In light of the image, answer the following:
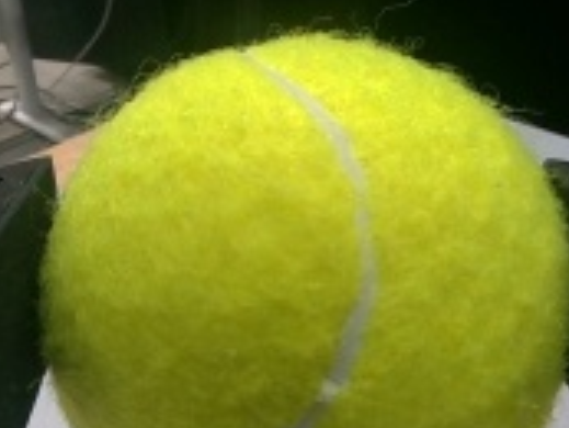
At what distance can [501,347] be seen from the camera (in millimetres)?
83

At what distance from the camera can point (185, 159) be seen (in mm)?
82

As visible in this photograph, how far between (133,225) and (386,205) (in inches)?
1.16

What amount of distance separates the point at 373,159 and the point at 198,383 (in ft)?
0.105

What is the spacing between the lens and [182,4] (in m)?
1.838

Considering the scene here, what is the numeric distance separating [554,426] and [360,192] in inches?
12.05

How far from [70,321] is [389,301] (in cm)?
4.0

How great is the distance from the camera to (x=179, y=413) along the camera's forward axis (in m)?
0.081

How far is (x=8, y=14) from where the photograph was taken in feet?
6.288

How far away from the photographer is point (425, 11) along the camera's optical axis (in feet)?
4.626

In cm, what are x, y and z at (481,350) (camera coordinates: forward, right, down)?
(8.2, 2.2, 1.6)

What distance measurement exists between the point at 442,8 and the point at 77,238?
1.374m

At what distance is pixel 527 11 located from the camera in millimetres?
1216

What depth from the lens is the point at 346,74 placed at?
0.089m

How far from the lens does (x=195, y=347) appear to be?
7.9 centimetres

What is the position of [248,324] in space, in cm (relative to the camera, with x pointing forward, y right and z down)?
(7.7, -0.4, 1.2)

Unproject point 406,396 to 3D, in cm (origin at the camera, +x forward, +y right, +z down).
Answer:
(7.8, 1.3, 2.0)
